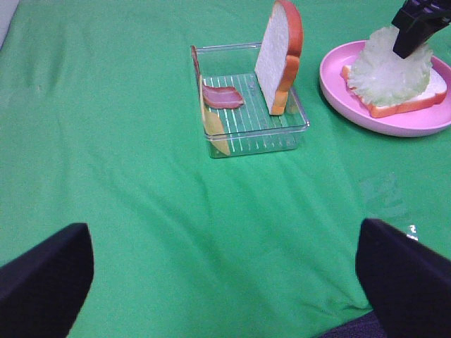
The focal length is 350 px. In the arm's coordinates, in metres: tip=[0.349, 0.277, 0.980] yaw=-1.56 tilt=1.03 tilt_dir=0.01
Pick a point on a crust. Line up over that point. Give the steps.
Crust: pixel (376, 112)
Where the gripper would land: below the picture
Offset right in the picture ≈ 0.221 m
Offset up in the picture ≈ 0.303 m
Picture right, in the arm's axes = (cos(yaw), sin(yaw)) = (cos(-1.56), sin(-1.56)) = (0.011, -1.000)
Picture up, in the arm's axes = (-sin(yaw), cos(yaw)) = (1.000, 0.011)
Move = offset right · picture right + offset up · picture up = 0.221 · (0.011, -1.000) + 0.303 · (1.000, 0.011) = (0.305, -0.218) m
Goal = tip + move = (0.349, 0.277) + (0.305, -0.218) = (0.654, 0.059) m
Distance to move = √(0.305² + (-0.218)²) = 0.375 m
Lined up to begin with (within 0.02 m)? 0.375 ≥ 0.02, so no
